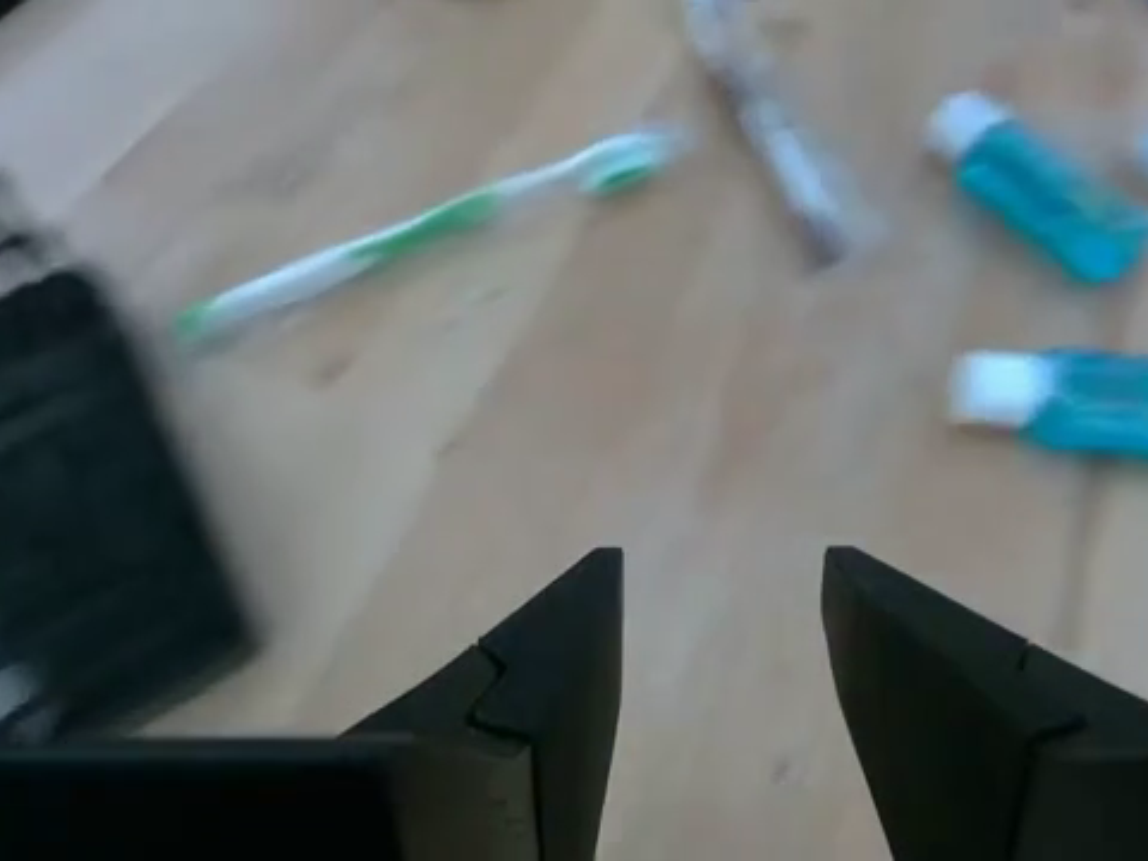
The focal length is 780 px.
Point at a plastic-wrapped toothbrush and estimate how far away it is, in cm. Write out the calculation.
Position in the image: (623, 159)
Endpoints: (180, 331), (683, 139)
Size in the image = sqrt((683 - 180)**2 + (331 - 139)**2) = 538 px
Physical size ~ 19.9 cm
Distance = focal length * physical size / size in the image = 780 * 19.9 / 538 = 28.9 cm
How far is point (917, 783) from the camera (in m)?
0.076
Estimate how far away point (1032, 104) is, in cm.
32.3
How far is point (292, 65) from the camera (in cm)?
33.6
